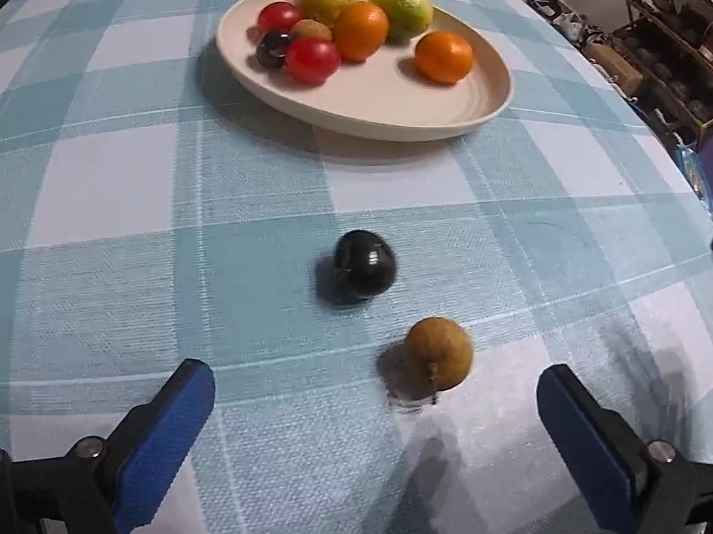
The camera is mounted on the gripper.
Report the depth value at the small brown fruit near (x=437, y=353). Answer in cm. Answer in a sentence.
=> The small brown fruit near (x=437, y=353) has a depth from the camera of 15.5 cm.
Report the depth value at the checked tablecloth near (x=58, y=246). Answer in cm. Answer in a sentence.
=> The checked tablecloth near (x=58, y=246) has a depth from the camera of 16.0 cm.
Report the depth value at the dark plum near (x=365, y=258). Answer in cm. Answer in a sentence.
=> The dark plum near (x=365, y=258) has a depth from the camera of 17.1 cm.
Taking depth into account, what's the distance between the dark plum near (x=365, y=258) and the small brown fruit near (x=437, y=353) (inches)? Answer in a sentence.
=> The actual distance between the dark plum near (x=365, y=258) and the small brown fruit near (x=437, y=353) is close to 2.0 in.
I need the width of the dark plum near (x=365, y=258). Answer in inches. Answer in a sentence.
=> The true width of the dark plum near (x=365, y=258) is 1.1 in.
